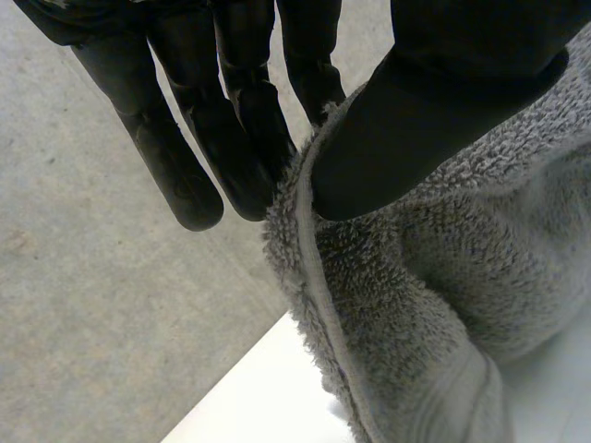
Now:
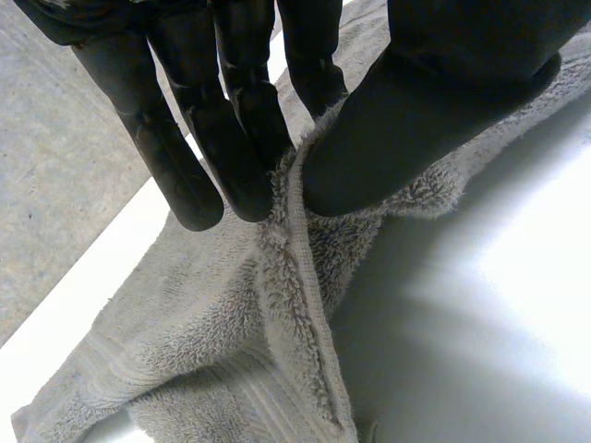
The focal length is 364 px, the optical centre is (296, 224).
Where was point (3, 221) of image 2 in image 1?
[145, 365]
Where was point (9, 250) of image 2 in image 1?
[144, 392]
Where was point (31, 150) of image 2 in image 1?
[181, 304]
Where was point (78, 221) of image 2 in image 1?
[201, 369]
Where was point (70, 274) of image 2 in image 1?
[186, 422]
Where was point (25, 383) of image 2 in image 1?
out of view
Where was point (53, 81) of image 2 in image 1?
[208, 247]
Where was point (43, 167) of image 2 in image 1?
[186, 318]
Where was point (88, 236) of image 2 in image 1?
[206, 384]
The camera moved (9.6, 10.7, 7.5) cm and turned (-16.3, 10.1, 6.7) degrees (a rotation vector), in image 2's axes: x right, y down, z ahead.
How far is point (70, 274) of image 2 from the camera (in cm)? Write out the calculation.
Same point in image 1: (186, 422)
Lens distortion: small
Without the rotation = (186, 422) rotated by (16.3, -10.1, -6.7) degrees = (146, 325)
Shift in x = 146 - 70 = 76 px
Pixels from centre = 146 - 296 = -150 px
Depth = (focal length * move right - pixels from centre * move ahead) / shift = (364 * 9.6 - (-150) * 7.5) / 76 = (3494.4 - (-1125)) / 76 = 4619.4 / 76 = 60.8 cm
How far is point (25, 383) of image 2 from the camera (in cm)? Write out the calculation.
Same point in image 1: out of view, so can't triangulate
Depth ≈ 46.6 cm
